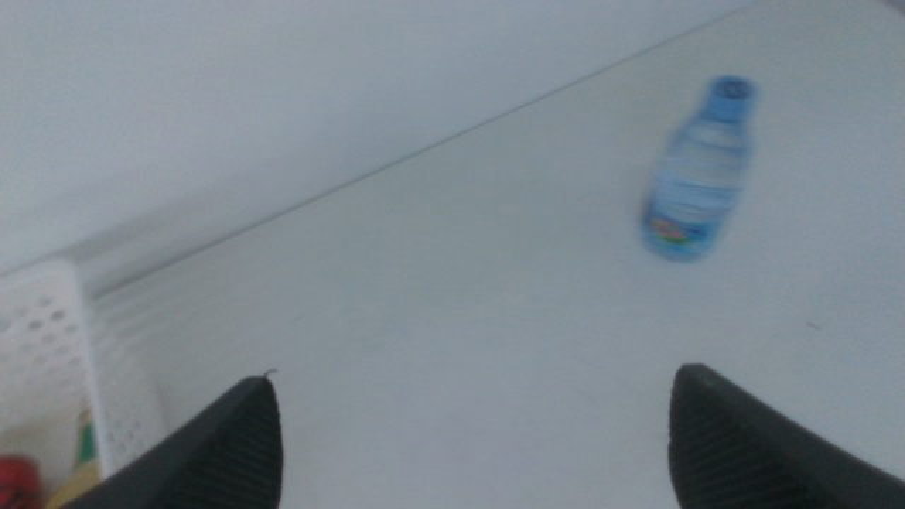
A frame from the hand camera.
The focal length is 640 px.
Hey, how wide's the bottle @ [699, 178] in centimeters? Number only.
Answer: 5.9
Estimate depth: the bottle @ [699, 178]. Measure in centimeters. Number only.
Answer: 44.6
